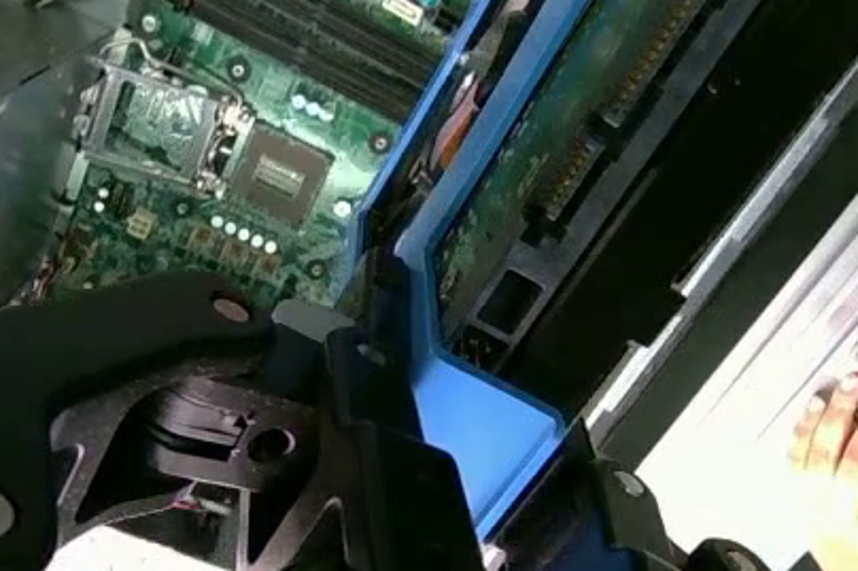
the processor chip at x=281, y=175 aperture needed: 0.040 meters
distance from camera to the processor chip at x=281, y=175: 0.416 meters
